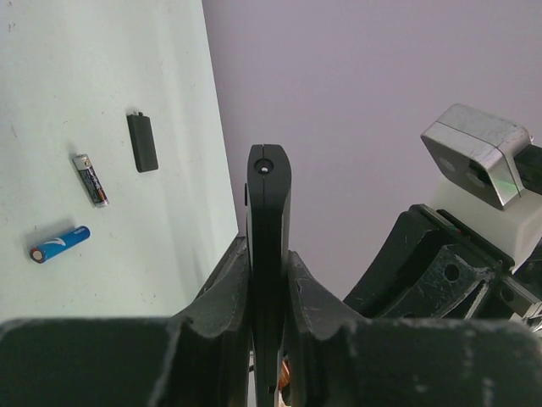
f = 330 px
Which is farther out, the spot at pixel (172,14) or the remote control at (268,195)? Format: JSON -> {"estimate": "spot at pixel (172,14)"}
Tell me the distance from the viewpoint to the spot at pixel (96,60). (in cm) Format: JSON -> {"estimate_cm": 27.9}
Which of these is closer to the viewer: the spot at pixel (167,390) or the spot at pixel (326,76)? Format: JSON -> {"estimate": "spot at pixel (167,390)"}
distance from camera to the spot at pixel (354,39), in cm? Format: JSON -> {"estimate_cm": 66.5}
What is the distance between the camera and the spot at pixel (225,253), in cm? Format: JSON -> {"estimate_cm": 61.6}
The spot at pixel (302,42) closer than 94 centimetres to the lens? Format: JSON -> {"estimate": true}
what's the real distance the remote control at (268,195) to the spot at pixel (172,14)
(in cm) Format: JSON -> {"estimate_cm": 47.5}
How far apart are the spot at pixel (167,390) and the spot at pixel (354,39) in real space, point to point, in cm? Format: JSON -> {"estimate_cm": 74.5}
